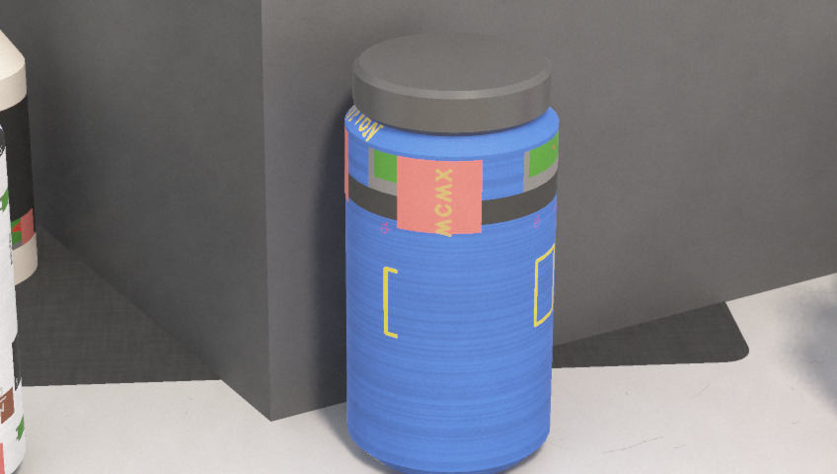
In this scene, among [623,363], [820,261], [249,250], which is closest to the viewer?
[249,250]

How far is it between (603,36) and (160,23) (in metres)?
0.16

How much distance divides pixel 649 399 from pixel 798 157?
0.13 metres

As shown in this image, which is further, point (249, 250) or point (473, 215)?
point (249, 250)

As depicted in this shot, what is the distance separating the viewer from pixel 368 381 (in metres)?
0.77

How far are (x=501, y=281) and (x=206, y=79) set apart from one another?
0.442ft

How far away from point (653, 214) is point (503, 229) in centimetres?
15.0

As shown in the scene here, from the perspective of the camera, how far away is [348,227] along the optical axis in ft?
2.48

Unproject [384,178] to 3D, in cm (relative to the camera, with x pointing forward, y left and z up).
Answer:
(73.1, 1.1, 1.9)

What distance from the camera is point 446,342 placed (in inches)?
29.33

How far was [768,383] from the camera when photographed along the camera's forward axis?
83.9cm

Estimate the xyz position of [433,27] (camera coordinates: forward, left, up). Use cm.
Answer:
(79.0, -0.5, 7.2)

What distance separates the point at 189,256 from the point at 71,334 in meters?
0.06

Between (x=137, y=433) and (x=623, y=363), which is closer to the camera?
(x=137, y=433)

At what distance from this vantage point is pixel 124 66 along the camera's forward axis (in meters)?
0.86

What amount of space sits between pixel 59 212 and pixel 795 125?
0.986ft

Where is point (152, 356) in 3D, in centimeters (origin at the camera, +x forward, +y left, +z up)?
(85.6, 9.9, -4.4)

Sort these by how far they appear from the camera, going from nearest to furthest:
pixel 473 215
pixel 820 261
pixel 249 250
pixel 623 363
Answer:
1. pixel 473 215
2. pixel 249 250
3. pixel 623 363
4. pixel 820 261

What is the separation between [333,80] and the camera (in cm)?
77.6

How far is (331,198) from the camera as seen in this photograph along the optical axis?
0.79 metres

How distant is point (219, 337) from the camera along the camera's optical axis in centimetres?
83.4

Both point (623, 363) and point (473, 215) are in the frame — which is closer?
point (473, 215)

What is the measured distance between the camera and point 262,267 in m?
0.79
